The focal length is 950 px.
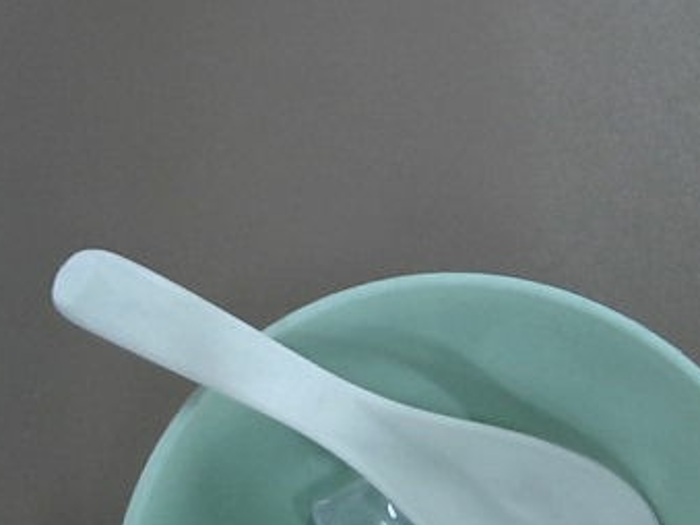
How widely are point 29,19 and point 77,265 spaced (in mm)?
160

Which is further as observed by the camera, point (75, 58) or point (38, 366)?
point (75, 58)

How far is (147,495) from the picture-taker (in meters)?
0.19

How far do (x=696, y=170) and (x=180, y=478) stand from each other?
6.62 inches

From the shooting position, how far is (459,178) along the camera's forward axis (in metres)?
0.28

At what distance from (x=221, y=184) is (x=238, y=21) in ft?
0.20

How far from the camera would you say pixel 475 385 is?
22.8cm

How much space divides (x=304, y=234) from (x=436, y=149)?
0.05 meters

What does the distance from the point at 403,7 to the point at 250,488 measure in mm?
168

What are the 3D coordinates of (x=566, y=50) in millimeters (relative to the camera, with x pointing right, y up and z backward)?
(66, 64, -296)

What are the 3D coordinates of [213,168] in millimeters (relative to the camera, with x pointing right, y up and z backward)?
(-42, 29, -292)

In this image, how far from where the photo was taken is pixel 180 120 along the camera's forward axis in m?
0.30

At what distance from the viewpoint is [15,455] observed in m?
0.26

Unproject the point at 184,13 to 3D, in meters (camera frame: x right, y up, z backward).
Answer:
(-0.055, 0.083, -0.319)

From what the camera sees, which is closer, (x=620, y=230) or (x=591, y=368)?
(x=591, y=368)

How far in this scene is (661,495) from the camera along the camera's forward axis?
213 mm

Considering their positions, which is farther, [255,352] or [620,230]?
[620,230]

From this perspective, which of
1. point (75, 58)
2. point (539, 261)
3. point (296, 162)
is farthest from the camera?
point (75, 58)

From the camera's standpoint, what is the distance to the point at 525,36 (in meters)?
0.30

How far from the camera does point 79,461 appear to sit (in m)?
0.26

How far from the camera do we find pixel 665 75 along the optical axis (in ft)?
0.95

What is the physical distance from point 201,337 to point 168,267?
0.286ft

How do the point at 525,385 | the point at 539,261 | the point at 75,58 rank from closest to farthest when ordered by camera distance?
the point at 525,385
the point at 539,261
the point at 75,58
